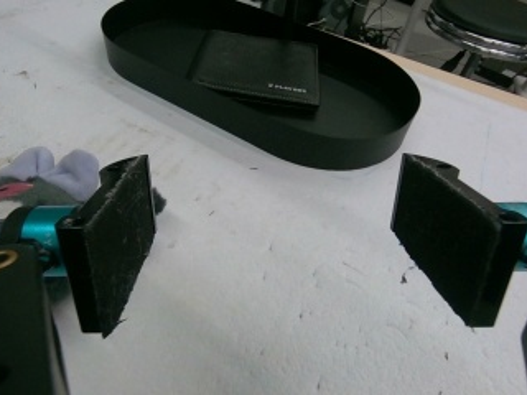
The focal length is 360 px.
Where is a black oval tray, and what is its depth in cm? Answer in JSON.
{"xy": [382, 101], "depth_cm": 32.1}
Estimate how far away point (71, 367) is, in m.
0.16
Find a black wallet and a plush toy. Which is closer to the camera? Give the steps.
Black wallet: pixel (261, 69), depth ≈ 31.3 cm
Plush toy: pixel (33, 183), depth ≈ 16.0 cm
Comparison: 16.0 < 31.3
Closer: plush toy
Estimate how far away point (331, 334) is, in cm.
17.6
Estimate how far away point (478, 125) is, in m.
0.32
